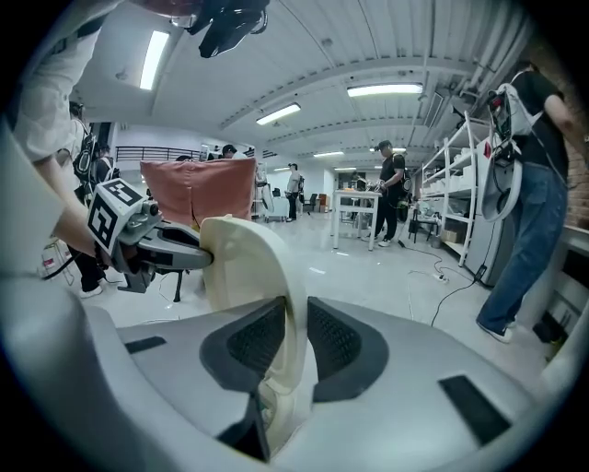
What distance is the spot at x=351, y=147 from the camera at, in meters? Roughly 4.527 m.
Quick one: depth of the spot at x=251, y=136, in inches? Roughly 161.4 in from the viewpoint.
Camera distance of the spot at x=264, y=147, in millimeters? Somewhere near 4607 mm.
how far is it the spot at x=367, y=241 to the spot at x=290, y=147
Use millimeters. That's roughly 4561 mm.
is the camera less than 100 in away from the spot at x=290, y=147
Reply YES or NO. NO.
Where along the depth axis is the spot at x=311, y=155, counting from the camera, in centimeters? The camera is 482.8 cm from the spot at x=311, y=155.
